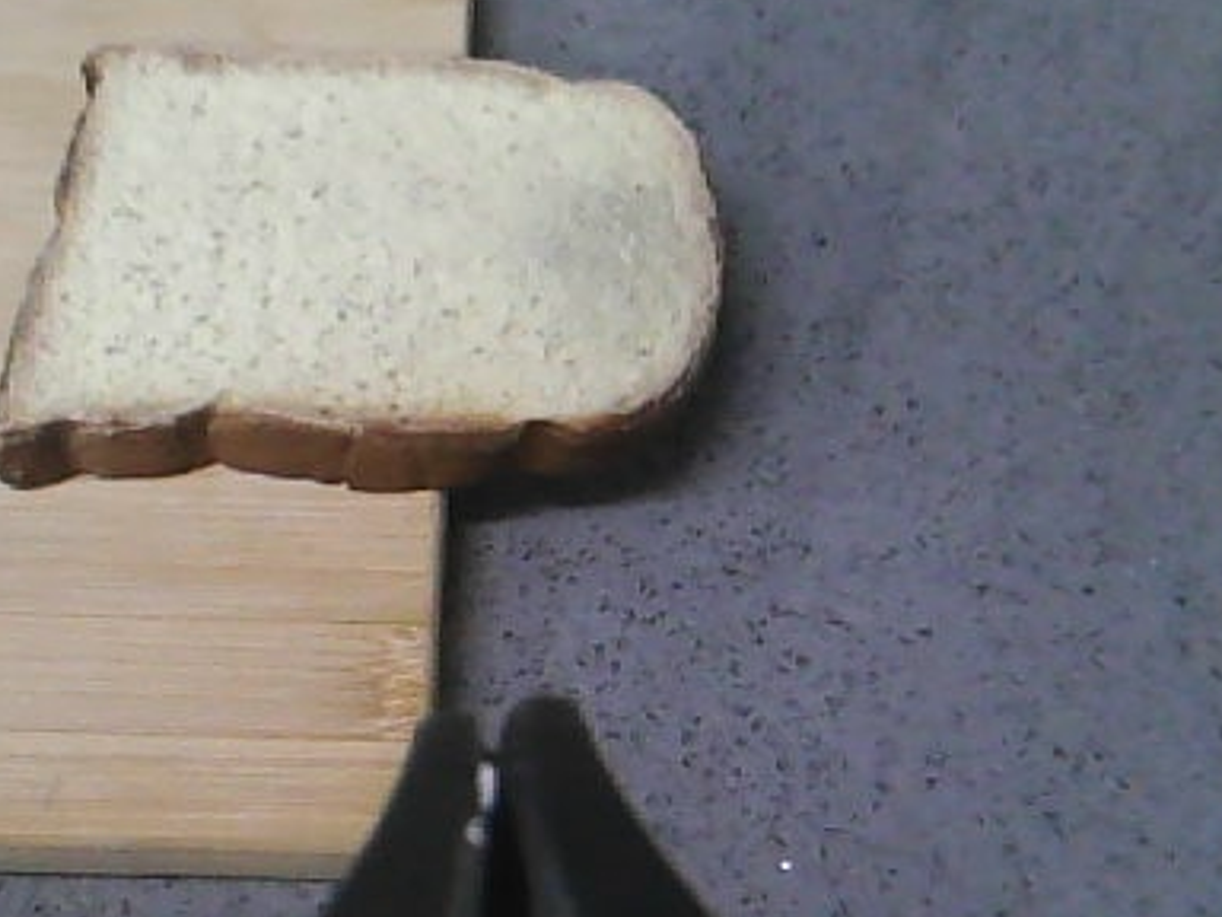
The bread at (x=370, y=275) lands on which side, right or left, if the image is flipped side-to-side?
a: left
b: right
b
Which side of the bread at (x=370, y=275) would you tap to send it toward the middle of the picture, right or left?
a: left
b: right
a
